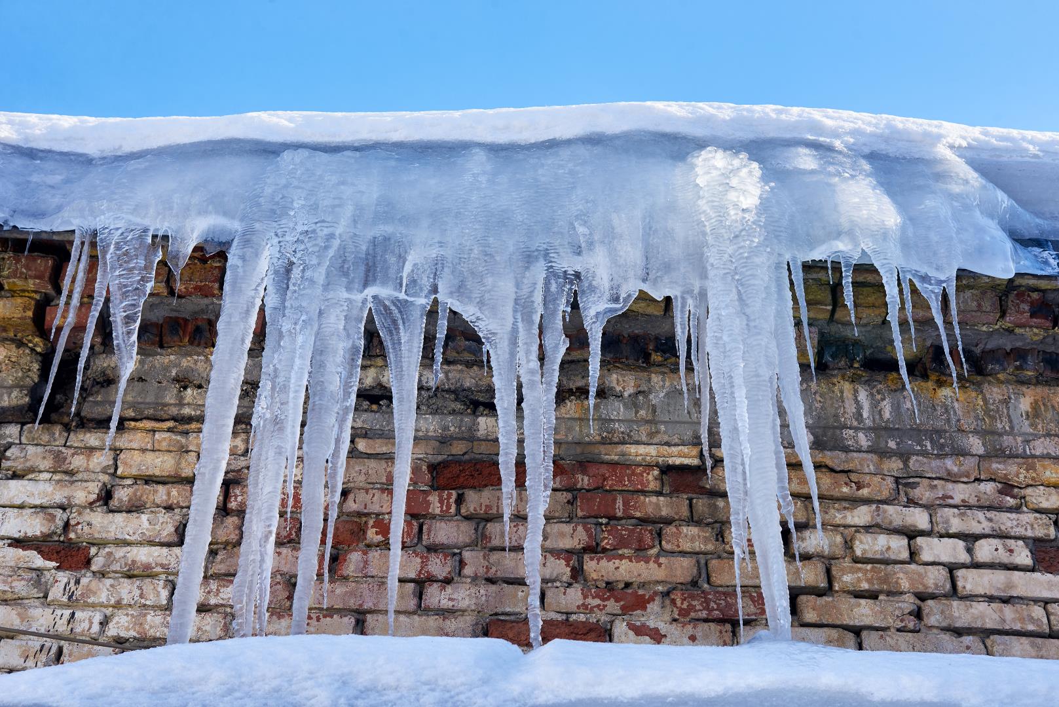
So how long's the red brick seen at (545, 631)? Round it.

My estimate is 25 cm.

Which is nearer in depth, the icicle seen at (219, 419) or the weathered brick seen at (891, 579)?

The icicle is the nearer one.

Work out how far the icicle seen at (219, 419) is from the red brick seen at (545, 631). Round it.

~80 cm

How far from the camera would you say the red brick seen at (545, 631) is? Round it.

217 cm.

